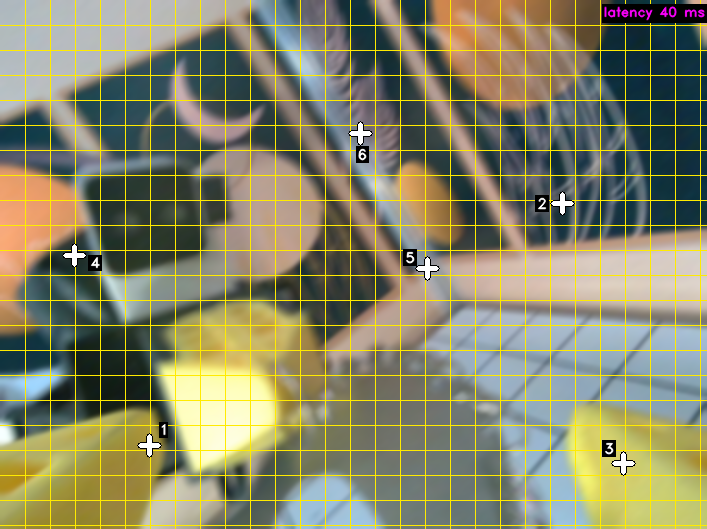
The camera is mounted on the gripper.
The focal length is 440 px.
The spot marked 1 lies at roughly 91 millimeters from the camera.
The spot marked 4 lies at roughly 228 millimeters from the camera.
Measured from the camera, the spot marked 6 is 864 millimeters away.
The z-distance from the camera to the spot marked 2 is 583 millimeters.
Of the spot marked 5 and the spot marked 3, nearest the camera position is the spot marked 3.
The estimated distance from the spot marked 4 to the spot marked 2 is 563 millimeters.
